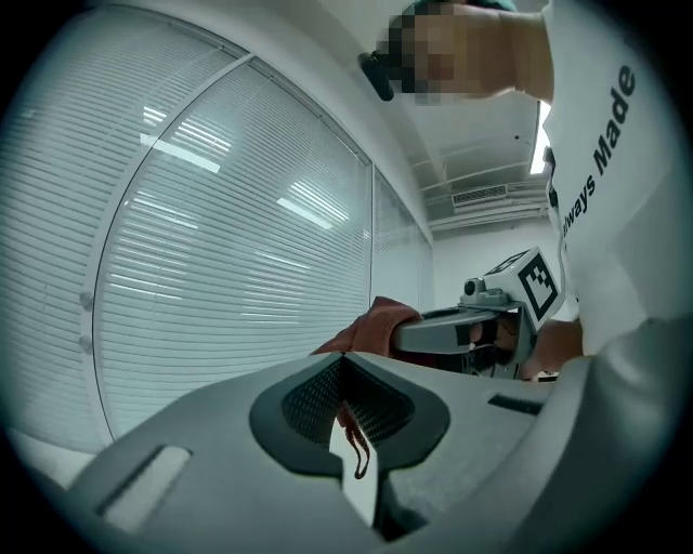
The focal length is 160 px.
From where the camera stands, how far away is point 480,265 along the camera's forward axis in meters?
2.31

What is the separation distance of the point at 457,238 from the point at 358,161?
100.46 inches

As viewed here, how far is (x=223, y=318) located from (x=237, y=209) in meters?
0.33

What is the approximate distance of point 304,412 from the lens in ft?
0.21

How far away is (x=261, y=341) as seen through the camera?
462mm

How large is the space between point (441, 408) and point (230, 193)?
0.61m

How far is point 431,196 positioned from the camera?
2.50 meters

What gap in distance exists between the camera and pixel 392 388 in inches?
2.47

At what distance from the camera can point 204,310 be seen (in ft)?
1.14

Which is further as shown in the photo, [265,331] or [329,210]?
[329,210]

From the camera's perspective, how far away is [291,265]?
0.57m

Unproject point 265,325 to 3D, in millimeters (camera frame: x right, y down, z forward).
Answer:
(-260, 160, 481)

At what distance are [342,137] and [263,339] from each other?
1166mm

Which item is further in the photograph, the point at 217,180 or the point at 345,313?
the point at 345,313

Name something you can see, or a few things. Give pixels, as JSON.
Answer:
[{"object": "cloth", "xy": [379, 324]}]

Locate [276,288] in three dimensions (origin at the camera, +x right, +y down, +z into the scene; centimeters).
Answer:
(-23.6, 4.4, 52.3)

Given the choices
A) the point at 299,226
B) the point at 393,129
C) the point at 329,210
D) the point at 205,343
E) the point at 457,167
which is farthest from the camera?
the point at 457,167

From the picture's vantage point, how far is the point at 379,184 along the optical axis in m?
1.20
